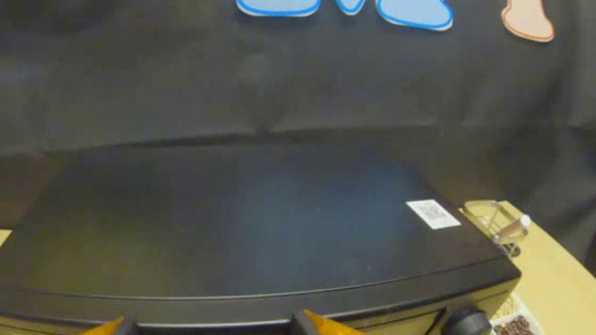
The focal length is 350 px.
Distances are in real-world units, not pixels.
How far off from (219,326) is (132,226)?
0.10 metres

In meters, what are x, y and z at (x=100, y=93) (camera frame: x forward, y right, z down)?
(0.384, -0.254, -0.113)

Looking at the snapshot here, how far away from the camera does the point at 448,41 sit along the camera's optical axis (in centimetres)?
47.9

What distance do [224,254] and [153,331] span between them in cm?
6.6

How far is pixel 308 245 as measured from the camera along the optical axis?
0.655 ft

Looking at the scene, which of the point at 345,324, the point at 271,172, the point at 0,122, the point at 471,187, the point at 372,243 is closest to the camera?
the point at 345,324

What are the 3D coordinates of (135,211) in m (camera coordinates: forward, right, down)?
(0.213, -0.110, 0.035)

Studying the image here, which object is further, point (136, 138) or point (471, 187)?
point (471, 187)

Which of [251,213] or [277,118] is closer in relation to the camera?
[251,213]

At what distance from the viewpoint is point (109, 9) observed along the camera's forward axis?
34.1cm

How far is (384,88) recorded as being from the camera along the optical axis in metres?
0.48

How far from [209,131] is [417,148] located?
33.3 centimetres

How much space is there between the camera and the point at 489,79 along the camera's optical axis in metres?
0.52

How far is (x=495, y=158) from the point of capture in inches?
23.82

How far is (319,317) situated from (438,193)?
0.589 feet

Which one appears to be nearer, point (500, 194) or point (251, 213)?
point (251, 213)

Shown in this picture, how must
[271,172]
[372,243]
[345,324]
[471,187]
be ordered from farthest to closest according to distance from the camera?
[471,187] > [271,172] > [372,243] > [345,324]

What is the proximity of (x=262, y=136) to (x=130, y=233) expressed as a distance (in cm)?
29.8

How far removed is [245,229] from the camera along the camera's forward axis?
0.21 m

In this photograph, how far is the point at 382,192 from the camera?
270 mm

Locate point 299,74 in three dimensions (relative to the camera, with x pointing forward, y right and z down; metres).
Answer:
(0.446, 0.006, -0.141)

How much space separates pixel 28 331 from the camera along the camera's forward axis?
0.381ft

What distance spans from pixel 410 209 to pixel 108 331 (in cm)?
21.5
